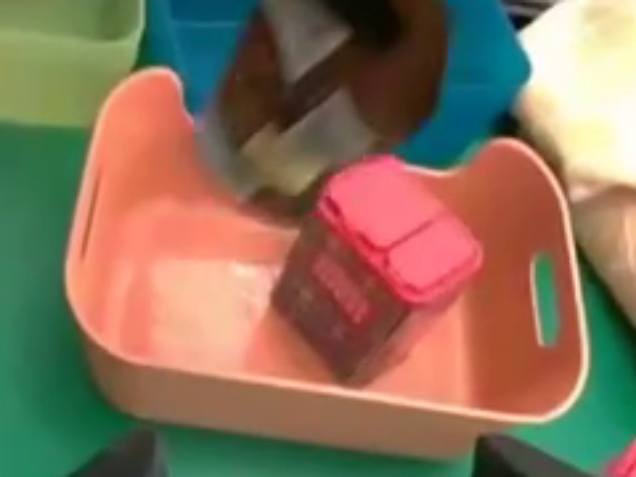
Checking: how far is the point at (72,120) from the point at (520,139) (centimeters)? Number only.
25
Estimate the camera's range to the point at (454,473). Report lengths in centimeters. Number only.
39
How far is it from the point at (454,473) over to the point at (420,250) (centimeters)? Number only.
11
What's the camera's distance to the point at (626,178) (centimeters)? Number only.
46
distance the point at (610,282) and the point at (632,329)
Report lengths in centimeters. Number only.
3
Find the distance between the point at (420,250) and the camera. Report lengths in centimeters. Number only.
35
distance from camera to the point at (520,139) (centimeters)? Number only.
51
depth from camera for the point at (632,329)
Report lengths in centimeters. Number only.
47
